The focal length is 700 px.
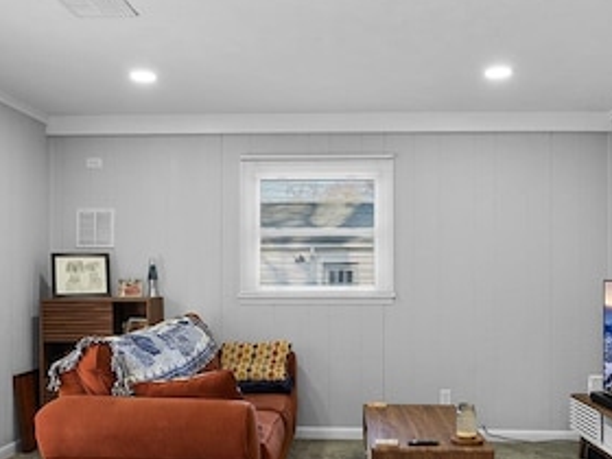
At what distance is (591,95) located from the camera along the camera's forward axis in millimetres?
4951

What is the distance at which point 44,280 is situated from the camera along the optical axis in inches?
216

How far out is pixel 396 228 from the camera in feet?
18.1

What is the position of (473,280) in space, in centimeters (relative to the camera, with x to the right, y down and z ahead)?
(130, 41, 543)

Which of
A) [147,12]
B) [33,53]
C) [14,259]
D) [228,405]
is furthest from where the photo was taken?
[14,259]

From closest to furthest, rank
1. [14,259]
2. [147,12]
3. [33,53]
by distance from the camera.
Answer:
1. [147,12]
2. [33,53]
3. [14,259]

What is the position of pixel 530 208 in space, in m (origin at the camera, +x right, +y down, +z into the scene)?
(1.73, -0.14, 5.46)

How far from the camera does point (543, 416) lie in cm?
532

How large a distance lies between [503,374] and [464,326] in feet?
1.58

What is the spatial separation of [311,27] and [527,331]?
2995mm

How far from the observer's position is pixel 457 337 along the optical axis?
5.39 m

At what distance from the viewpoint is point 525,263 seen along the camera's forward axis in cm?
542

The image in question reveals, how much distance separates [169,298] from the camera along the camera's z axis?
5538 mm

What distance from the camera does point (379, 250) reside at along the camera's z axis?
5518 mm

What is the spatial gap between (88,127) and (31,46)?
5.36ft

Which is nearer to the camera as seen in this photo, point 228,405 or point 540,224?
point 228,405

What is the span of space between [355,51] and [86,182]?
265cm

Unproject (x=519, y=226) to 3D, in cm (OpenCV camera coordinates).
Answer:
(165, -1, 546)

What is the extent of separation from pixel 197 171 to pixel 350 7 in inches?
99.1

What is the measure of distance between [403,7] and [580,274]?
9.60ft

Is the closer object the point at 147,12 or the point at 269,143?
the point at 147,12

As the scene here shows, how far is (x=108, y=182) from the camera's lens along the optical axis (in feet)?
18.5
